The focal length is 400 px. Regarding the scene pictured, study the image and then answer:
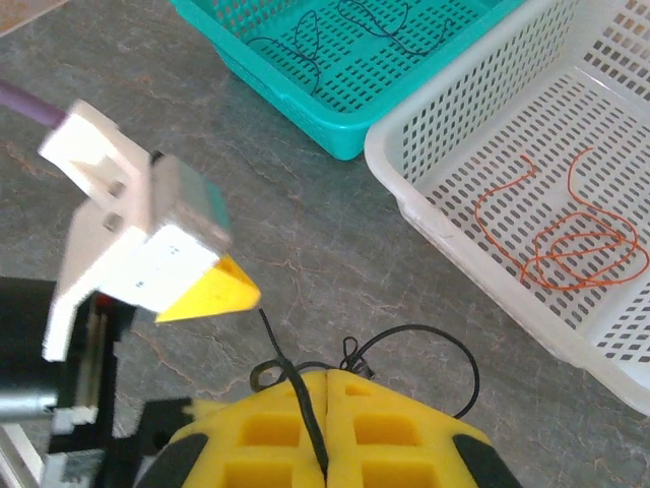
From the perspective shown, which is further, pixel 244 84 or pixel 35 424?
pixel 244 84

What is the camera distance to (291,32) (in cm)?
46.0

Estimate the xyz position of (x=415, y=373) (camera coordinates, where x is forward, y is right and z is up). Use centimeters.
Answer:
(32.2, 7.1, -10.8)

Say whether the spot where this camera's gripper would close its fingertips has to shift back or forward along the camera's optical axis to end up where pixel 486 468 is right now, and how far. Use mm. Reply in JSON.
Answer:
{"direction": "back", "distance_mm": 39}

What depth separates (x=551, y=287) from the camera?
1.115 feet

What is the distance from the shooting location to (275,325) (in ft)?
1.10

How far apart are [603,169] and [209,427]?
44.5 cm

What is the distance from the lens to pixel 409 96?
294mm

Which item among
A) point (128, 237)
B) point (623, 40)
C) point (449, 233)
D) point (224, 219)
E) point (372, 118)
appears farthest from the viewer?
point (623, 40)

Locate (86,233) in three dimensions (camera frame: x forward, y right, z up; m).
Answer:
(0.132, -0.081, 0.002)

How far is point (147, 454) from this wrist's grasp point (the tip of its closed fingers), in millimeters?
78

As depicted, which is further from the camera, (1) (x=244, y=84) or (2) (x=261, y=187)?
(1) (x=244, y=84)

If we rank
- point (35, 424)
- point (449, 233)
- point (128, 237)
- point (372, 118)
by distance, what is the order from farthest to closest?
point (35, 424)
point (372, 118)
point (449, 233)
point (128, 237)

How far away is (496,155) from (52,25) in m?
0.53

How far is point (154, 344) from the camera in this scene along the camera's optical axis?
0.33 metres

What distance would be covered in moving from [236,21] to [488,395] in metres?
0.44

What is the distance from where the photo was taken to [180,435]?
63 millimetres

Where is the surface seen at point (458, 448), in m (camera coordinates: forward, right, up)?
(0.059, 0.019, -0.031)

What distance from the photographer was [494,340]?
1.089 feet

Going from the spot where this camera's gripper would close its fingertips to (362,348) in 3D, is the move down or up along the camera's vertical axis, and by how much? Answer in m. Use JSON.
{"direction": "down", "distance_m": 0.054}

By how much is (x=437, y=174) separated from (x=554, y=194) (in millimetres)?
113

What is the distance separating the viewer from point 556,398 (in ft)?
1.03

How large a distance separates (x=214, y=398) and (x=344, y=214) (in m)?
0.19

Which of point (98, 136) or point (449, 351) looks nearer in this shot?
point (98, 136)

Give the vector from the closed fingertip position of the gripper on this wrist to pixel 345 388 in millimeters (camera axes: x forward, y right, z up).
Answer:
(-14, 3, 5)

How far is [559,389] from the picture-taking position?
1.042ft

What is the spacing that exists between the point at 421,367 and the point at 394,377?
2.4 cm
